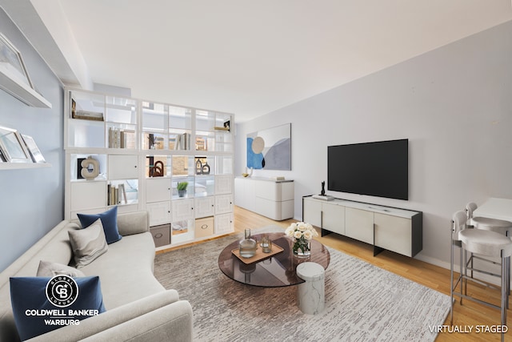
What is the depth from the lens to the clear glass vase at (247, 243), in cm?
211.3
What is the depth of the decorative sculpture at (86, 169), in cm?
257.2
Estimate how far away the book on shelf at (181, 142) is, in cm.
326.4
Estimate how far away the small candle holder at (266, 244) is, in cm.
221.7
